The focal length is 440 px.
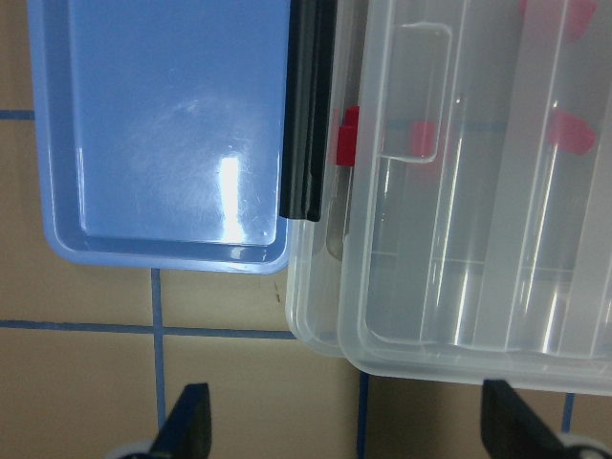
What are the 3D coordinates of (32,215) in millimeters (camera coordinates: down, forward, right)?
(-17, 486, -303)

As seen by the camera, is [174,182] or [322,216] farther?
[174,182]

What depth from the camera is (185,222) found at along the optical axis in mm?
481

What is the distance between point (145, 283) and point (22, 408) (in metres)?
0.233

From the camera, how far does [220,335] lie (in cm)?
51.0

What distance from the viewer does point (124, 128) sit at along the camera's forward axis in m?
0.461

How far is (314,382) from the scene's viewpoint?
0.519m

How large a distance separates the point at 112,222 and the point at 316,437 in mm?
346

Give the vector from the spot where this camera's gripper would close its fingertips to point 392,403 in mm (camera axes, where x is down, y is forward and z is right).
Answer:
(144, 361, 86)

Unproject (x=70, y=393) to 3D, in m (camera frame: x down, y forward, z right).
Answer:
(0.195, 0.533, -0.287)

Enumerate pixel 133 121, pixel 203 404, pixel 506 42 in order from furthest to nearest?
pixel 133 121 > pixel 506 42 > pixel 203 404

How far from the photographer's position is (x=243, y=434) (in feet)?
1.762

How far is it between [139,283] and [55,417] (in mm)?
210

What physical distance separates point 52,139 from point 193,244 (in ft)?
0.572

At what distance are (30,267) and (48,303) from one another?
0.046m

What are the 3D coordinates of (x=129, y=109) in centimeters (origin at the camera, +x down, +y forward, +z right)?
(-12.6, 45.7, -18.4)

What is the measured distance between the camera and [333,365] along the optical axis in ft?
1.685

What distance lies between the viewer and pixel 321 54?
268 millimetres

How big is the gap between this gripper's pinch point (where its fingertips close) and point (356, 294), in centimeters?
15.5

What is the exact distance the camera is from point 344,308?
1.032ft

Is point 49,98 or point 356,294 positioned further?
point 49,98

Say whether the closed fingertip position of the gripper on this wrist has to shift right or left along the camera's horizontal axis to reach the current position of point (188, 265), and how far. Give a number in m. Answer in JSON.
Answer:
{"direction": "left", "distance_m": 0.138}

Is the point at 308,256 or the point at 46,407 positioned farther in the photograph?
the point at 46,407

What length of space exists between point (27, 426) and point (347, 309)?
477mm

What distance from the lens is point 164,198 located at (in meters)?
0.476

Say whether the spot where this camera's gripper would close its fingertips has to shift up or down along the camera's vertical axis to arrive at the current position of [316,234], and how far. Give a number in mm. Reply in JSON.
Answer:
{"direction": "up", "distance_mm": 55}

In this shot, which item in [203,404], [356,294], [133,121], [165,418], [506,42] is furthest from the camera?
[165,418]
